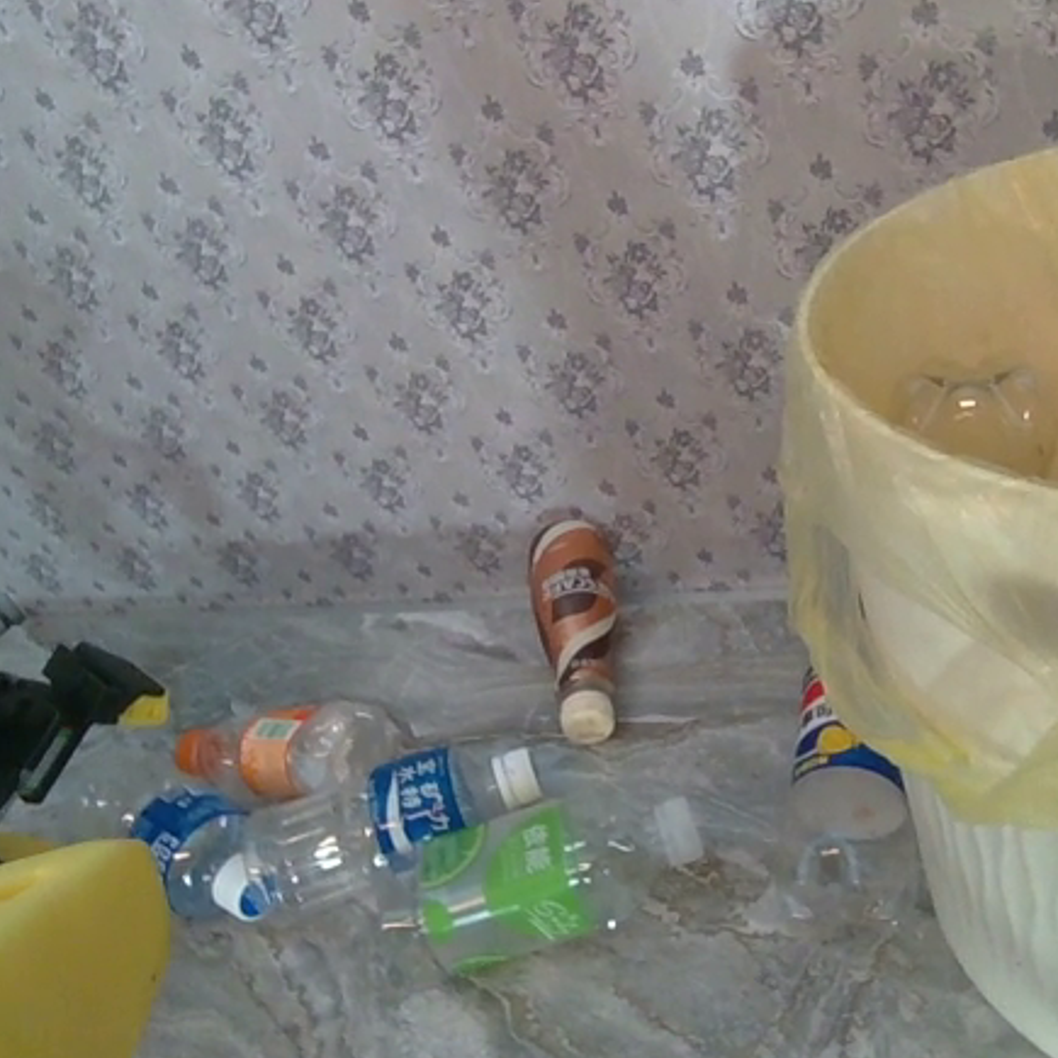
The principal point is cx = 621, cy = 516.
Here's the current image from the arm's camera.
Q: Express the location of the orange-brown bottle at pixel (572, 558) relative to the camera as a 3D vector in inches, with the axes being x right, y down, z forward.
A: (-1.3, 1.1, 25.5)
